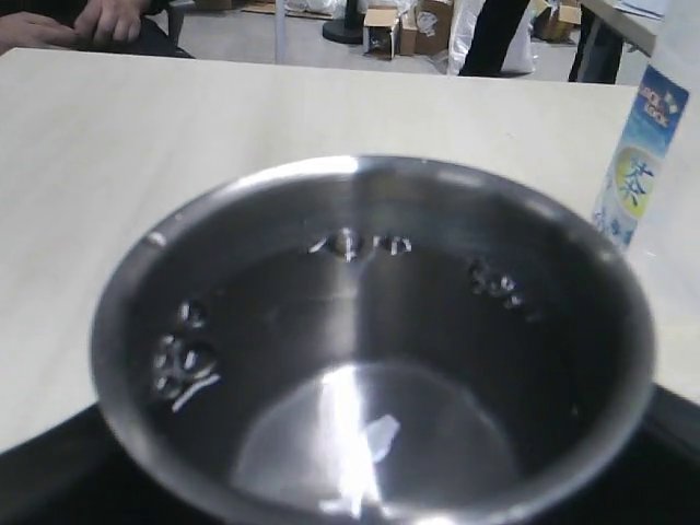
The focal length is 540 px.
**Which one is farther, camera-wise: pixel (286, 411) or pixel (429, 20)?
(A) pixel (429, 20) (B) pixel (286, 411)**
(A) pixel (429, 20)

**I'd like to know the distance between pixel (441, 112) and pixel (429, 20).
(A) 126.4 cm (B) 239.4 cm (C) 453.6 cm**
(B) 239.4 cm

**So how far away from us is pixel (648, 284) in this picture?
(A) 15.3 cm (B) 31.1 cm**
(B) 31.1 cm

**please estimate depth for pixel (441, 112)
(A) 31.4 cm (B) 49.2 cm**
(B) 49.2 cm

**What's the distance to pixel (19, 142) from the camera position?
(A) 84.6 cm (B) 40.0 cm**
(B) 40.0 cm

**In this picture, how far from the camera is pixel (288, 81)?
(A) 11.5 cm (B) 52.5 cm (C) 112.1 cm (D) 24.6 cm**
(B) 52.5 cm

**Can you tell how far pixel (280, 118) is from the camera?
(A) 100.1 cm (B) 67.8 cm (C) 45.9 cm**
(C) 45.9 cm

